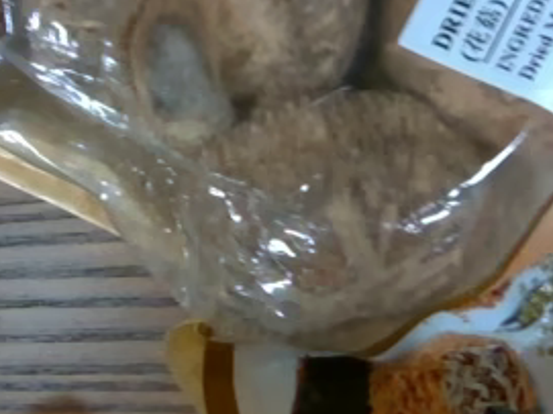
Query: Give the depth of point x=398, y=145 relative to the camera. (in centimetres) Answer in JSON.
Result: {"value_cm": 9.2}
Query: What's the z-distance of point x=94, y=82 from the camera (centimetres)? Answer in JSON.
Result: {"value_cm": 8.9}
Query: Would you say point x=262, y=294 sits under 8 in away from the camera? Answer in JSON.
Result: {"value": true}
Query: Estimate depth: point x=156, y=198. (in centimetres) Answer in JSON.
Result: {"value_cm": 9.6}
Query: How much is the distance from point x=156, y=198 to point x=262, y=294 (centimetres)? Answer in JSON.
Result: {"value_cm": 2.1}
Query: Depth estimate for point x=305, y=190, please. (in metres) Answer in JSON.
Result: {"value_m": 0.091}
